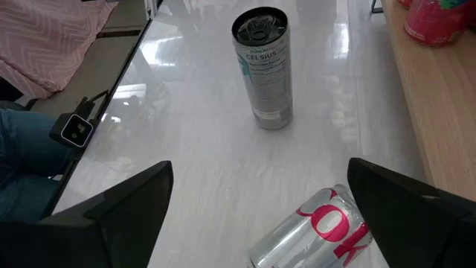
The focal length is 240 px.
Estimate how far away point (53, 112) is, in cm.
182.3
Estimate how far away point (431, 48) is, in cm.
30.0
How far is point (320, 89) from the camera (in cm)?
36.4
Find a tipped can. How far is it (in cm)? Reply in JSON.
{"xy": [316, 231], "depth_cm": 21.2}
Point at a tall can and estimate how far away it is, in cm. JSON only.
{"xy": [265, 67], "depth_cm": 24.2}
